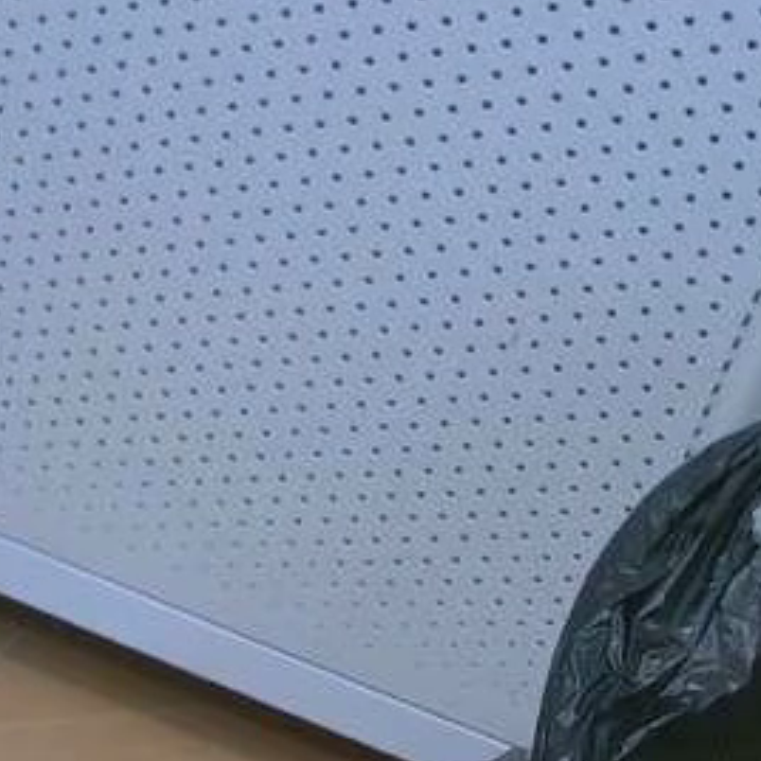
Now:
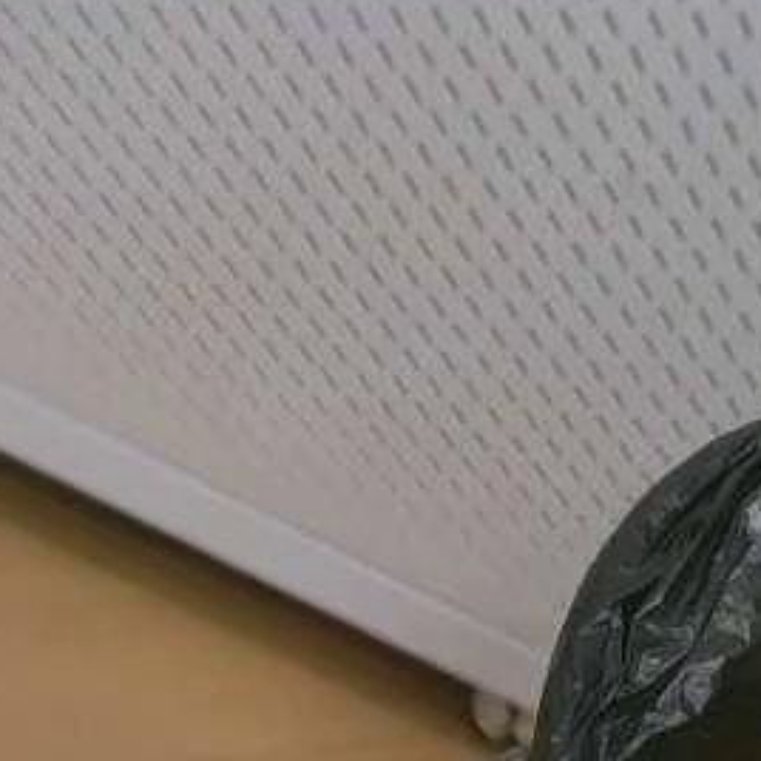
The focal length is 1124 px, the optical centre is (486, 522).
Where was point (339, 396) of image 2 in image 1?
[307, 534]
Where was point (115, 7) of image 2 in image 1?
[107, 246]
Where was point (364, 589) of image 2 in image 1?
[345, 700]
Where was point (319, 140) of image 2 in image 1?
[270, 330]
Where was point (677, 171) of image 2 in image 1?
[551, 324]
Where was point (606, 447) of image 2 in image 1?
[529, 554]
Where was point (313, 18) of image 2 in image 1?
[257, 239]
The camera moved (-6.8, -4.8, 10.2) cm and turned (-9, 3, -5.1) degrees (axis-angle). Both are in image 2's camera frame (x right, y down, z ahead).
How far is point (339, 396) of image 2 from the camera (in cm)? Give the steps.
In image 1: (307, 534)
Lens distortion: small
With the camera's turn undone = (307, 534) rotated by (9, -3, 5.1) degrees = (251, 337)
Parallax in x = 251 − 339 = -88 px
Pixels from centre = 251 − 486 = -235 px
Depth = (focal length × move right − pixels from centre × move ahead) ÷ parallax = (1124 × (-6.8) − (-235) × 10.2) ÷ (-88) = (-7643.2 − (-2397)) ÷ (-88) = -5246.2 ÷ (-88) = 59.6 cm
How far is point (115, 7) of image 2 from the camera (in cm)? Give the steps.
In image 1: (107, 246)
Lens distortion: small
With the camera's turn undone = (107, 246) rotated by (9, -3, 5.1) degrees = (53, 3)
Parallax in x = 53 − 115 = -62 px
Pixels from centre = 53 − 486 = -433 px
Depth = (focal length × move right − pixels from centre × move ahead) ÷ parallax = (1124 × (-6.8) − (-433) × 10.2) ÷ (-62) = (-7643.2 − (-4416.6)) ÷ (-62) = -3226.6 ÷ (-62) = 52.0 cm
